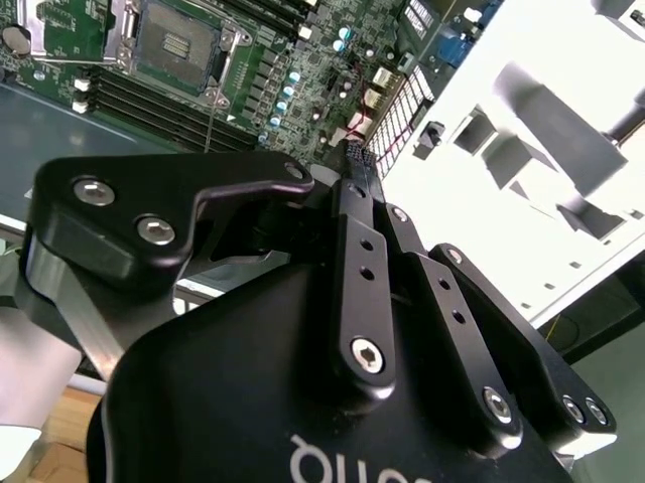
<question>What's the distance from my viewpoint to the green board at column 60, row 34? A rough figure will do. Tell me briefly.</question>
<answer>12 inches or so.</answer>
<question>From this vantage point, how far off is the point at column 143, row 215? A rough figure will do. Answer in a sentence.</question>
<answer>I'd say 3 inches.</answer>
<question>Say how far the point at column 139, row 312 is from the green board at column 60, row 34. A rough figure will do. Tell me briefly.</question>
<answer>About 13 inches, straight-line.</answer>
